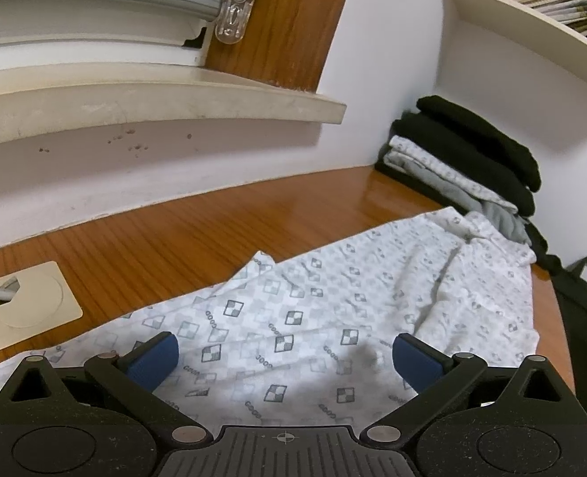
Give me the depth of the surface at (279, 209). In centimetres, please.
Around 34.0 centimetres
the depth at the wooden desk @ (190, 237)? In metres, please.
Around 0.250 metres
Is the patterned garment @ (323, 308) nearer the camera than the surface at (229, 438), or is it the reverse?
The surface at (229, 438)
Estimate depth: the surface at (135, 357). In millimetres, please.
Around 97 millimetres
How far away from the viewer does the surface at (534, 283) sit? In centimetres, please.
Around 41.7 centimetres
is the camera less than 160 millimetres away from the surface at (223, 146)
No
